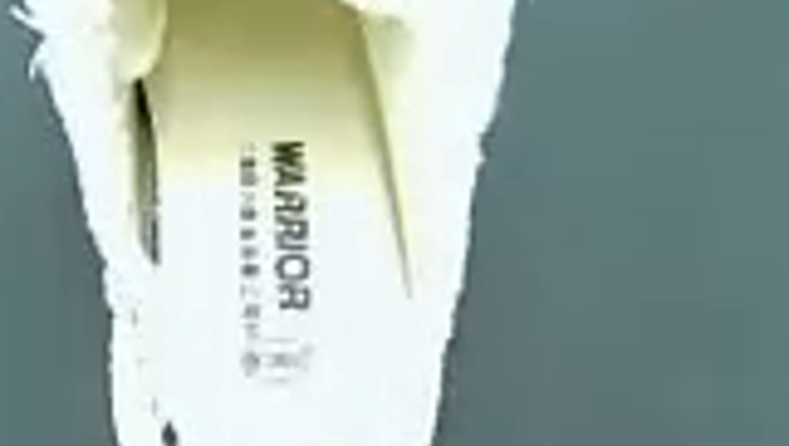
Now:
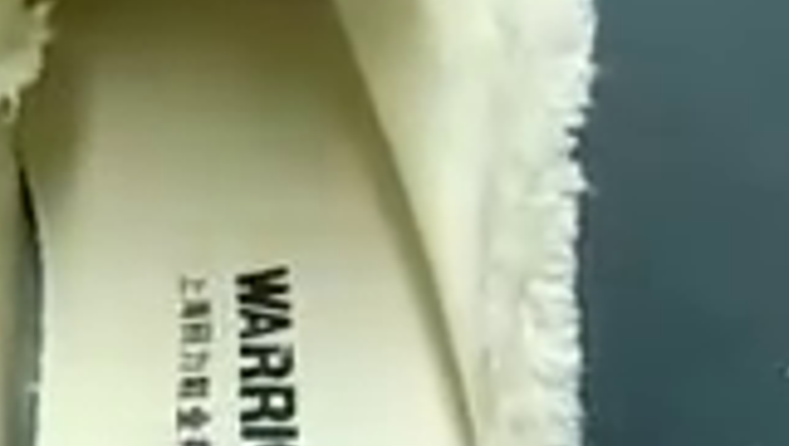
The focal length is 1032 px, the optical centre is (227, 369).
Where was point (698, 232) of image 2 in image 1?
[567, 127]
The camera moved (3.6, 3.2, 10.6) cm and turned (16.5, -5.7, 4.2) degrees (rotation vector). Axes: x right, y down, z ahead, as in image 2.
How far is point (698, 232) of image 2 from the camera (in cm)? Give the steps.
Match in image 1: (567, 127)
Lens distortion: too large to triangulate
Depth ≈ 19.8 cm
